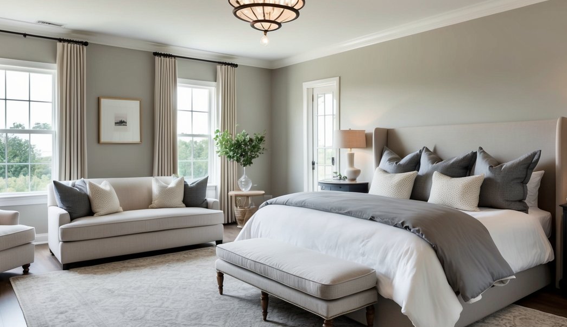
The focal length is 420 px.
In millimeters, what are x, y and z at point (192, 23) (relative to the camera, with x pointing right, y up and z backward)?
(-1100, 1693, -5011)

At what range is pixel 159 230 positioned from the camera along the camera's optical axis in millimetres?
4788

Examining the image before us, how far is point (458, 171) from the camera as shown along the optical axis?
4.08 meters

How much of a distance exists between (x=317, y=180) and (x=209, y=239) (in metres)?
2.05

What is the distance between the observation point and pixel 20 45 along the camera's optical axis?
5.06 metres

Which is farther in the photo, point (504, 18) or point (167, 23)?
point (167, 23)

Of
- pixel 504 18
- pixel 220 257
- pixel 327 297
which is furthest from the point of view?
pixel 504 18

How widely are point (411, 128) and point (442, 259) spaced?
2794mm

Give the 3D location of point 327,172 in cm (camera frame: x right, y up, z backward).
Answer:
(67, -13, -645)

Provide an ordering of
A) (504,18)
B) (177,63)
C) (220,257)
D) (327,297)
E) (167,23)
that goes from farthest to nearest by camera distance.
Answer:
(177,63) → (167,23) → (504,18) → (220,257) → (327,297)

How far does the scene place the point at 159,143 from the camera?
6.06m

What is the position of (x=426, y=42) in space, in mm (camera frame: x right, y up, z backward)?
(1697, 1438, -4928)

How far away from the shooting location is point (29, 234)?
13.2ft

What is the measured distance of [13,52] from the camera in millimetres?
5015

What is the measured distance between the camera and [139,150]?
5992 mm

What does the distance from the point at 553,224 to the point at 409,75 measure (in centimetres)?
232

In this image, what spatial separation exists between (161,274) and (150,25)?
299cm

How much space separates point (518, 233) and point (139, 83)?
16.5 feet

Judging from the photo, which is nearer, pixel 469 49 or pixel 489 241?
pixel 489 241

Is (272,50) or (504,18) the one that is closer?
(504,18)

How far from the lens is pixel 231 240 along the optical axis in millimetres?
5531

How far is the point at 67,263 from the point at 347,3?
3903mm

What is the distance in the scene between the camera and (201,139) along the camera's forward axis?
667cm
